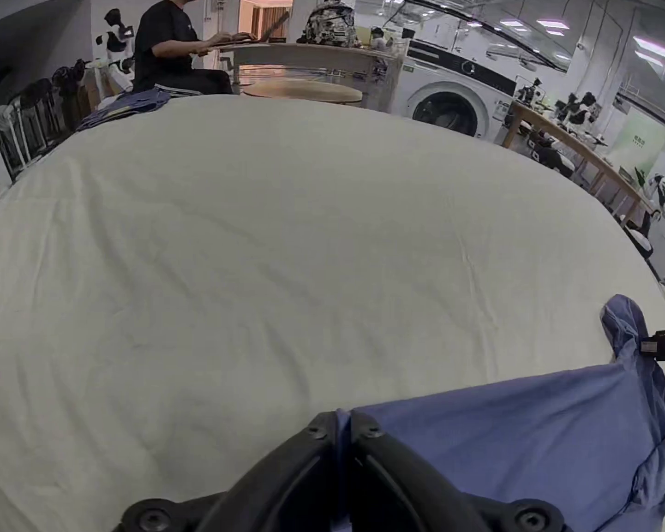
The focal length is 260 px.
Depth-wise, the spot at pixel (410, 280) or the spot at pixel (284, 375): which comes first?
The spot at pixel (284, 375).
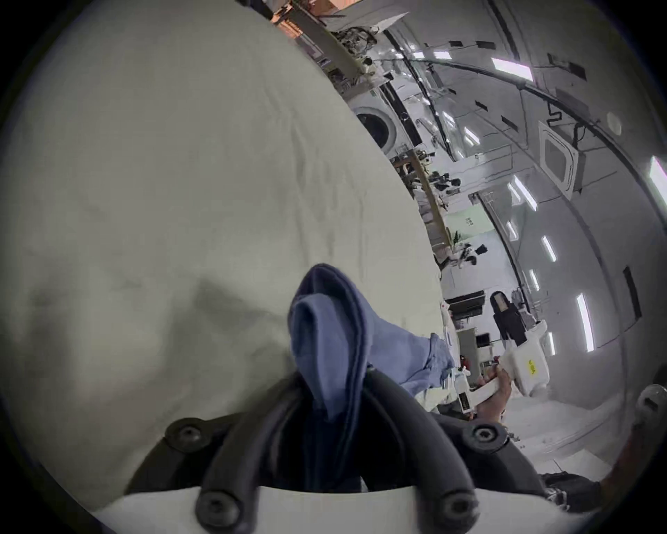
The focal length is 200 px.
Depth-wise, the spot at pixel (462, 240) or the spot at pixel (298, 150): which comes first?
The spot at pixel (298, 150).
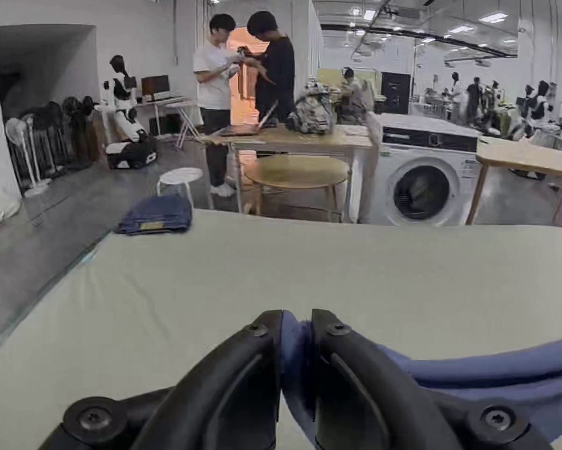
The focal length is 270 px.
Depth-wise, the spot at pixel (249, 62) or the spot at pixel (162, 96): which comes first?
The spot at pixel (249, 62).
